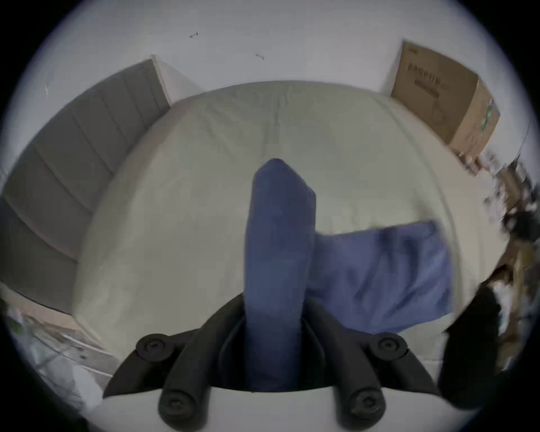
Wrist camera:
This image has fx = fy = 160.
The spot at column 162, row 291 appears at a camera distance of 18.9 cm.
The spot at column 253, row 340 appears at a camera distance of 6.6 cm.
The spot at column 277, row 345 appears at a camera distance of 6.3 cm.
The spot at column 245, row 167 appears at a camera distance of 31.3 cm.
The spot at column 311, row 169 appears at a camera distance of 30.3 cm.
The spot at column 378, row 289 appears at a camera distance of 16.6 cm.
